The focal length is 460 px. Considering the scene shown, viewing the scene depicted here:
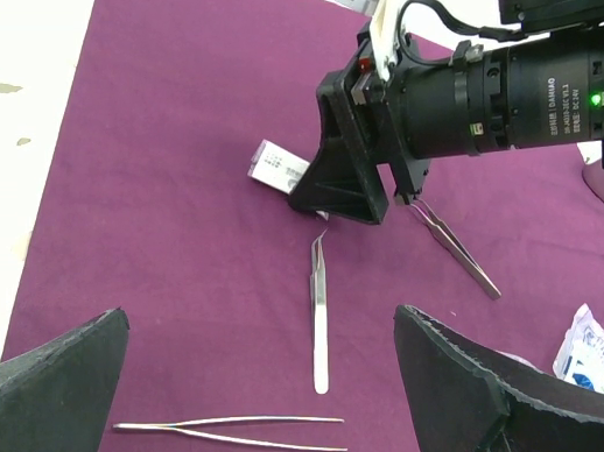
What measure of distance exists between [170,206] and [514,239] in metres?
0.333

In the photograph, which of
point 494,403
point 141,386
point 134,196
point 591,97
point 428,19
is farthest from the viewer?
point 428,19

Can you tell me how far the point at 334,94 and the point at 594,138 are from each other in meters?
0.134

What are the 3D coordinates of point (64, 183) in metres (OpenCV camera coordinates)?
(-0.151, -0.027, 0.284)

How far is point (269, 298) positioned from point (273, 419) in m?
0.077

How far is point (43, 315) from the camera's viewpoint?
0.239m

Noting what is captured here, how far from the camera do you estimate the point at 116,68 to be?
0.353 metres

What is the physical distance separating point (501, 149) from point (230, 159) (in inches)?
7.61

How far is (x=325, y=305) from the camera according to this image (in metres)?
0.316

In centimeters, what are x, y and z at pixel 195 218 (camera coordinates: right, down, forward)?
(-7.4, -0.5, 31.2)

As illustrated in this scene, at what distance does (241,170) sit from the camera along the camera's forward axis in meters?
0.352

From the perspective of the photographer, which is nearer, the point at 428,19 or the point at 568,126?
the point at 568,126

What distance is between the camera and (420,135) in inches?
10.50

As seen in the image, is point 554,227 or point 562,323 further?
point 554,227

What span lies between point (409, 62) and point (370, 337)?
0.601 ft

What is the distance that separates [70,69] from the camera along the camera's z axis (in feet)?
1.099

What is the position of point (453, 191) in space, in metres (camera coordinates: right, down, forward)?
(0.148, -0.033, 0.451)

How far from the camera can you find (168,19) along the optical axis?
40.9 centimetres

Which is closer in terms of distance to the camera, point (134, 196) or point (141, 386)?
point (141, 386)

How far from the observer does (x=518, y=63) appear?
0.766 feet

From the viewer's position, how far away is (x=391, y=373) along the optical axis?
0.313 m

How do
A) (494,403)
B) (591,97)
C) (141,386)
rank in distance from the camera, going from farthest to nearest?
(141,386) → (591,97) → (494,403)

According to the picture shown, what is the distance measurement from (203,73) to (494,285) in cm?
31.1
